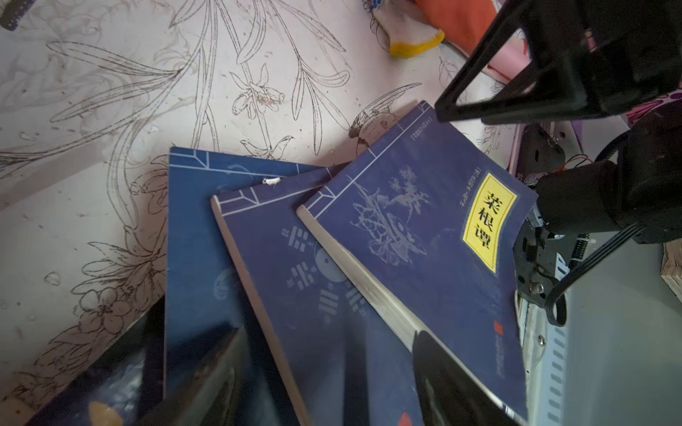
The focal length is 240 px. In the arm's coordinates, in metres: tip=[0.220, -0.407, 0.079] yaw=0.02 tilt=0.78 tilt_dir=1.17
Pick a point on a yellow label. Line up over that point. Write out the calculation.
Yellow label: pixel (493, 201)
Where the gripper would land: (321, 343)
Offset right in the image: about 0.167 m
Offset up in the image: about 0.078 m
Image right, in the arm's axes = (cos(yaw), sin(yaw)) = (cos(0.02), sin(0.02)) = (1.000, 0.020)
Image up, in the arm's axes = (-sin(yaw), cos(yaw)) = (-0.020, 1.000)
Move = offset right * image right + offset up * image up = 0.167 * (1.000, 0.020) + 0.078 * (-0.020, 1.000) = (0.165, 0.081) m
Goal = tip + move = (0.220, -0.407) + (0.165, 0.081) = (0.385, -0.326) m
Distance to move = sqrt(0.165^2 + 0.081^2) = 0.184 m
Lined up already (within 0.02 m)? 0.184 >= 0.02, so no
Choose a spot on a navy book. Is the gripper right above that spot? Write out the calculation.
Navy book: pixel (415, 219)
Where the gripper would land: (321, 343)
Offset right in the image: about 0.070 m
Offset up in the image: about 0.056 m
Image right, in the arm's axes = (cos(yaw), sin(yaw)) = (cos(0.02), sin(0.02)) = (1.000, 0.020)
Image up, in the arm's axes = (-sin(yaw), cos(yaw)) = (-0.020, 1.000)
Move = offset right * image right + offset up * image up = 0.070 * (1.000, 0.020) + 0.056 * (-0.020, 1.000) = (0.069, 0.057) m
Goal = tip + move = (0.220, -0.407) + (0.069, 0.057) = (0.289, -0.350) m
Distance to move = sqrt(0.069^2 + 0.057^2) = 0.089 m
Lined up (within 0.02 m)? 0.089 >= 0.02, so no
